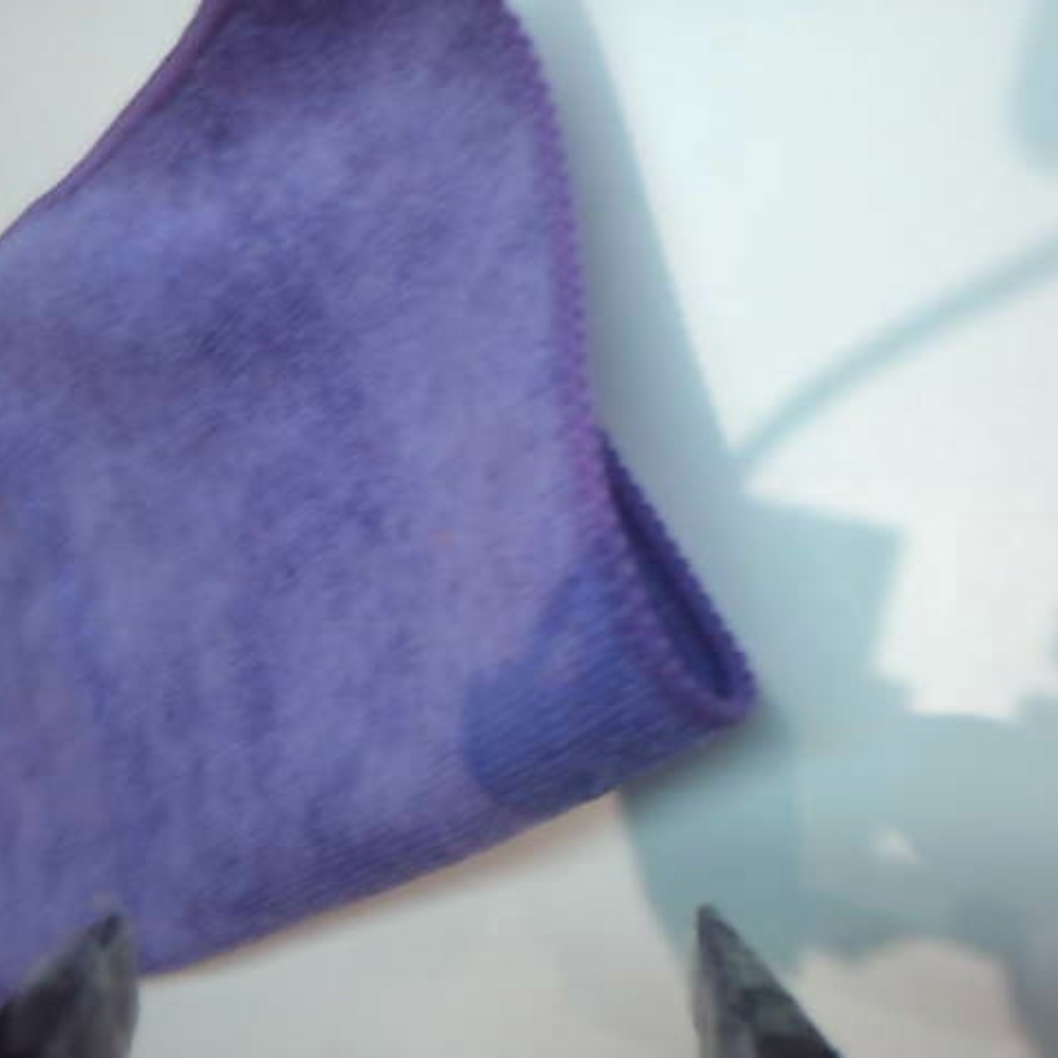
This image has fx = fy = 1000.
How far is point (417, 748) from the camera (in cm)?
16.5
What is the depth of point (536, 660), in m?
0.146
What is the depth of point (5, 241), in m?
0.226
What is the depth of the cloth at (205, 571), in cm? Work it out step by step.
Real span ~ 15.6 cm
Edges: (68, 175), (322, 908)
Apparent span = sqrt((322 - 68)**2 + (908 - 175)**2) = 776 px
Depth = focal length * real span / apparent span = 1000 * 15.6 / 776 = 20.1 cm
